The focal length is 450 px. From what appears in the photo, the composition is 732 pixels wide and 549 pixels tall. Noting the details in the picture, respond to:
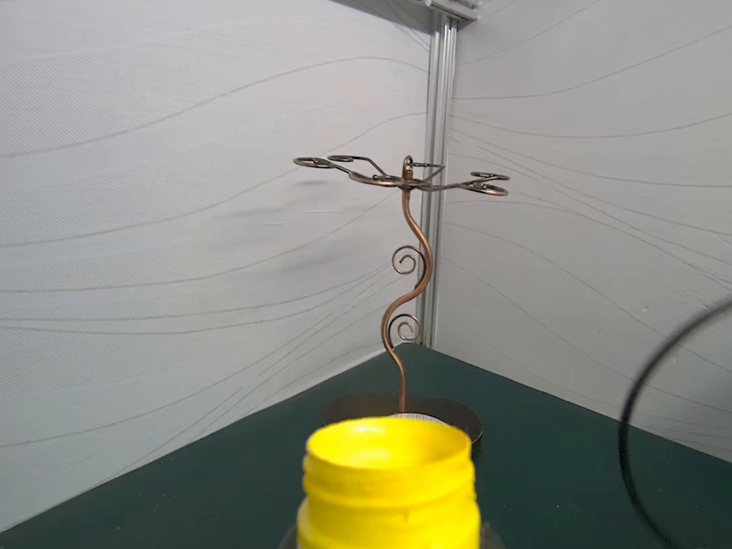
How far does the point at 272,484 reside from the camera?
1.696ft

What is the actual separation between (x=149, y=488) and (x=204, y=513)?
8.1 centimetres

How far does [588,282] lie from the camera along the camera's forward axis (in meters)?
0.677

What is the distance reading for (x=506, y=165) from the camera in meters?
0.752

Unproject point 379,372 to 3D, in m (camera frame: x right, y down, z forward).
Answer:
(0.025, 0.160, 0.771)

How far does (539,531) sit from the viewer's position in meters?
0.441

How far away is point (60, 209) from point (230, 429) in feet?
1.049

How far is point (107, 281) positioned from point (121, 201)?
0.082 metres

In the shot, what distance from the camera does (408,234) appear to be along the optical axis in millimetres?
858

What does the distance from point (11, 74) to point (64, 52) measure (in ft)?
0.161

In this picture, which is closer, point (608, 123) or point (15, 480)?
point (15, 480)

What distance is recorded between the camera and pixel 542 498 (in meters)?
0.484

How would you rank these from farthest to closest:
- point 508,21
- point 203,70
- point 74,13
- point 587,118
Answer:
point 508,21 > point 587,118 > point 203,70 > point 74,13

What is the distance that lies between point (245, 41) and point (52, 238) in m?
0.300

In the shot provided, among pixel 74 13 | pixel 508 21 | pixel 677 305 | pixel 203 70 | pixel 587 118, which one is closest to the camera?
pixel 74 13

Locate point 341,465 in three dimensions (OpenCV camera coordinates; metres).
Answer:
(-0.004, 0.028, 0.069)

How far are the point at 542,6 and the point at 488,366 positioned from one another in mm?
557

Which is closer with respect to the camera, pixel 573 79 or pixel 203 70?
pixel 203 70

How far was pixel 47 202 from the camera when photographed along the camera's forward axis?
0.455 metres

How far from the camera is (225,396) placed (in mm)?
630

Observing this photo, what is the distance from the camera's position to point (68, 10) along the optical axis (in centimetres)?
44.5

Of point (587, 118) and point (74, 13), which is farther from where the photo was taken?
point (587, 118)

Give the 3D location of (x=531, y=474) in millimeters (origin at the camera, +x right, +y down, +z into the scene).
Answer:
(201, 228, 522)
